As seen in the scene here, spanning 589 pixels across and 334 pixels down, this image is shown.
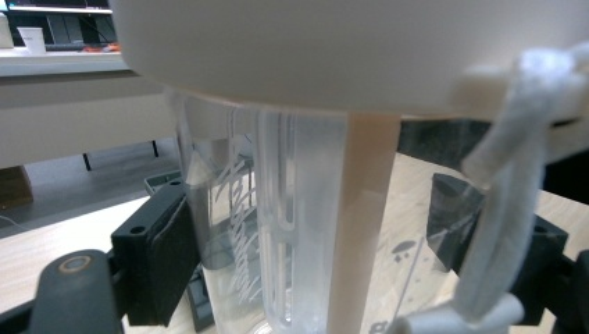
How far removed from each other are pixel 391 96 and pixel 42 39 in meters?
1.630

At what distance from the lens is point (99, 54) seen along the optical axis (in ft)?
4.267

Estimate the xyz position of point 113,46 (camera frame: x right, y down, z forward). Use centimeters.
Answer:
(-87.6, -58.2, 144.4)

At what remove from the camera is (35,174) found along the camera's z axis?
186.0cm

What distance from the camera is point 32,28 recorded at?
117.0 centimetres

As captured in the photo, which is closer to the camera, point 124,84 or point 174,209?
point 174,209

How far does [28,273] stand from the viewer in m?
0.305

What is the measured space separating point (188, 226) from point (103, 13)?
202.5cm

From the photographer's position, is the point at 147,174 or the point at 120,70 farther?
the point at 147,174

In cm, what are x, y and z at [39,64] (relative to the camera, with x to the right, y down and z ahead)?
(-100.3, -40.3, 117.7)

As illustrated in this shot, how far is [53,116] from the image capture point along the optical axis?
129.5 centimetres

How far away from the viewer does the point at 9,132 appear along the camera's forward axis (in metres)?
1.222

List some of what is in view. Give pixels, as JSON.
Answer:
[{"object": "white cord", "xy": [513, 188]}, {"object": "lid", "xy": [347, 48]}, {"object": "ribbed clear wall", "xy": [292, 230]}]

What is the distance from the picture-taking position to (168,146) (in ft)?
7.686

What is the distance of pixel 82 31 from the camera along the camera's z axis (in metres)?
1.630

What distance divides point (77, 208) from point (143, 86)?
72.2 cm

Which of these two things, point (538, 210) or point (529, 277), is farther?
point (538, 210)

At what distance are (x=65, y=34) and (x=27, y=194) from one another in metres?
2.512
